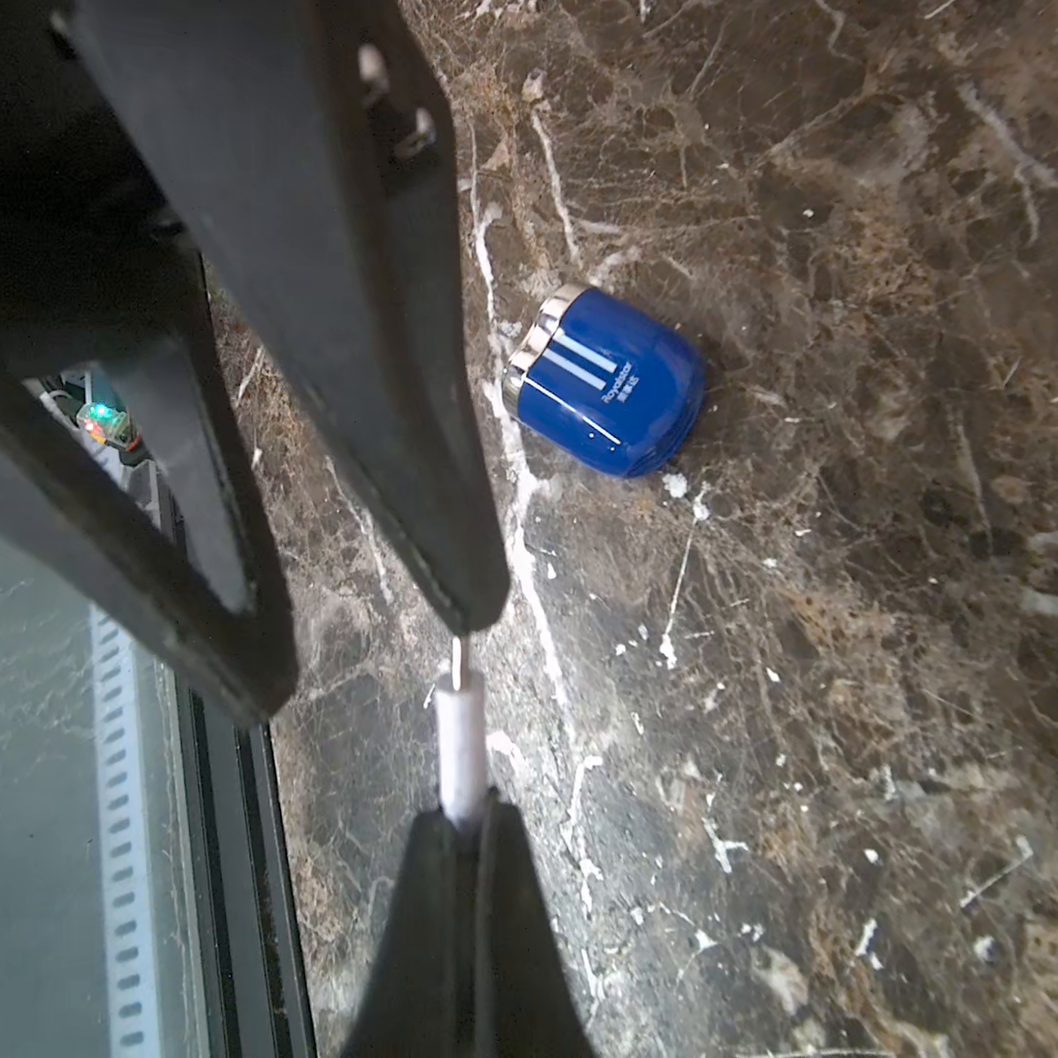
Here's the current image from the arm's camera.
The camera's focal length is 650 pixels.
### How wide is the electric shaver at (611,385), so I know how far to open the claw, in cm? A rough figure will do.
Somewhere near 7 centimetres.

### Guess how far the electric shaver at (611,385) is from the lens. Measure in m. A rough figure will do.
Approximately 0.23 metres.

